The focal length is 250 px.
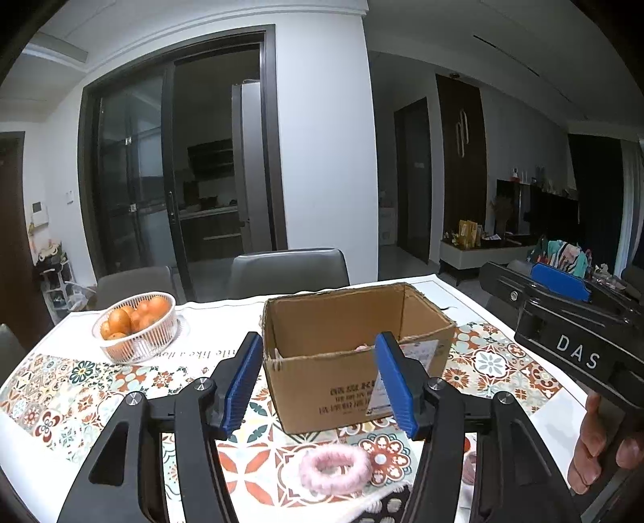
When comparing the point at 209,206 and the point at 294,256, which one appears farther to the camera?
the point at 209,206

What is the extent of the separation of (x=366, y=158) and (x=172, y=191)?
1254mm

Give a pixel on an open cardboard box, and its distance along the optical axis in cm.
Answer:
(354, 354), 24.7 cm

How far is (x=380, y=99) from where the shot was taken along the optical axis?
2929 mm

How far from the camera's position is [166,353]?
46.5 centimetres

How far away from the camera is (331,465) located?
0.726ft

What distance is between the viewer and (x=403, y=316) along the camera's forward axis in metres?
0.412

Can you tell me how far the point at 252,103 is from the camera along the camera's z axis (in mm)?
1298

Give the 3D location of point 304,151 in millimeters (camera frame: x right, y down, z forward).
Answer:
(-85, -707, 1316)

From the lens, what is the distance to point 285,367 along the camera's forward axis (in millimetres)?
239

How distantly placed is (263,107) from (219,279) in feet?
6.429

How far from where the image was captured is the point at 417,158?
108.53 inches

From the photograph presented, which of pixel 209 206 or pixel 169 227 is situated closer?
pixel 169 227

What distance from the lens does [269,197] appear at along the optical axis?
142.0 cm

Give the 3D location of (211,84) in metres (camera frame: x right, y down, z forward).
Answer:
(-1.262, -2.226, 2.080)

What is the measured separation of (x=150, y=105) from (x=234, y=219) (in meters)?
2.116

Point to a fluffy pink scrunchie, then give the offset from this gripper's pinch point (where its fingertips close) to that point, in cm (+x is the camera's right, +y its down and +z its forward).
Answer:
(335, 469), offset (2.1, 20.9, 10.6)

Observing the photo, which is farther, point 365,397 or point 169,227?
point 169,227

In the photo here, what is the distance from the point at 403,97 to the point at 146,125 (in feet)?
10.040
